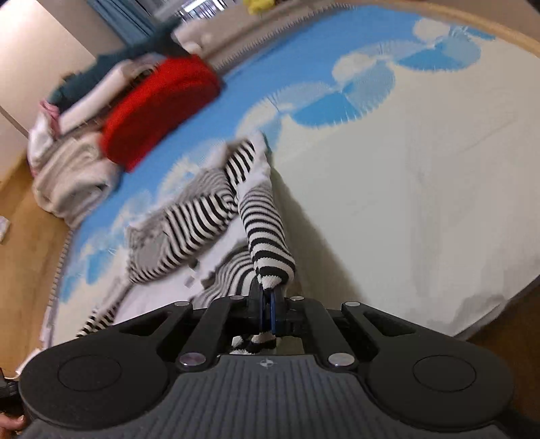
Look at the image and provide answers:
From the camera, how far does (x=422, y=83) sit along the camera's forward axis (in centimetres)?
36.7

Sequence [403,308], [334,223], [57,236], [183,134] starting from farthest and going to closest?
1. [57,236]
2. [183,134]
3. [334,223]
4. [403,308]

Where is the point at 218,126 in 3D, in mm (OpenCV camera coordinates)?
(-151, -304, 717)

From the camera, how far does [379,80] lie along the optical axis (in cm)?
43.6

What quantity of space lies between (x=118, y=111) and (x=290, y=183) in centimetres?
87.9

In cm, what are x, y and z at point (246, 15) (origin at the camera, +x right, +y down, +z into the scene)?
(-12.6, -122.4, 107.8)

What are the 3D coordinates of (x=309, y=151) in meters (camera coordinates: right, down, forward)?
(0.076, -0.136, 0.437)

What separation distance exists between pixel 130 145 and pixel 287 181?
828mm

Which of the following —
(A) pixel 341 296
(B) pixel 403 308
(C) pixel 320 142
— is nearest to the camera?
(B) pixel 403 308

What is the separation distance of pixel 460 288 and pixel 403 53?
0.567m

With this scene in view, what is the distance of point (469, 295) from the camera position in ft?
0.633

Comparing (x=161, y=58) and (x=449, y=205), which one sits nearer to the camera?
(x=449, y=205)

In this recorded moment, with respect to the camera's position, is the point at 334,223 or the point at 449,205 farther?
the point at 334,223

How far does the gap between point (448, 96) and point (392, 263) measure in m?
0.332

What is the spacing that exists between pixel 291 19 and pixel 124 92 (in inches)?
37.01

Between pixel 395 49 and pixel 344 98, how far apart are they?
24.8 centimetres

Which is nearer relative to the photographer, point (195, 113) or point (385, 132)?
point (385, 132)

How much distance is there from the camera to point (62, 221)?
1.120m

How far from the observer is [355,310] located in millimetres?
85

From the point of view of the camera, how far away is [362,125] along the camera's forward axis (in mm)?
397

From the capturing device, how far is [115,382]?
4.2 centimetres

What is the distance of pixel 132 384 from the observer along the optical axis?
43mm

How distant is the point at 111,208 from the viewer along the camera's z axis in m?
0.919
